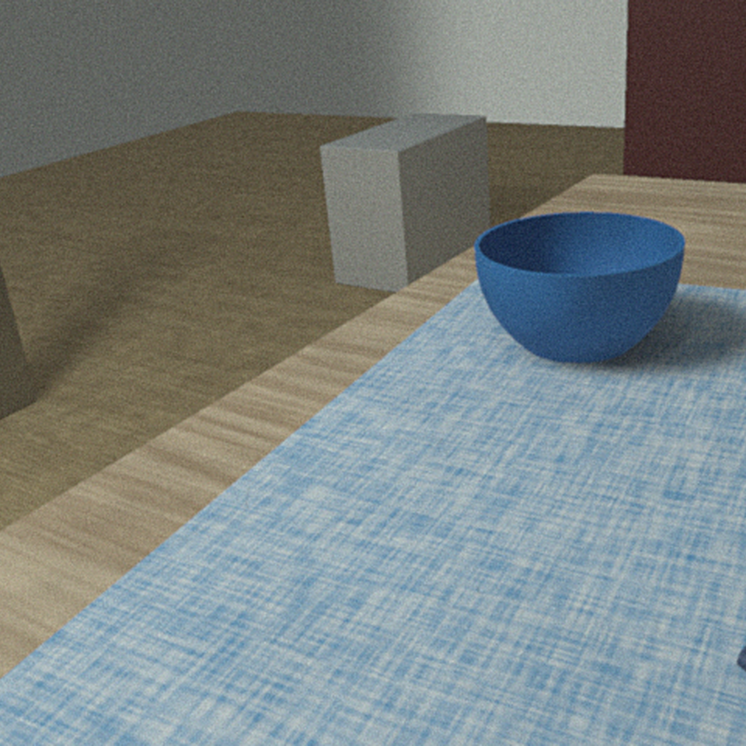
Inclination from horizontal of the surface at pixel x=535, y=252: 77°
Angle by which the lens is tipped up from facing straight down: 65°
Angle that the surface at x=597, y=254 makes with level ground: 74°
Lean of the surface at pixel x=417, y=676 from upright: 90°
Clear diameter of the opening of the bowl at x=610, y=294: 3.4 inches
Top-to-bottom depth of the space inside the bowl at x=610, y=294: 1.8 inches
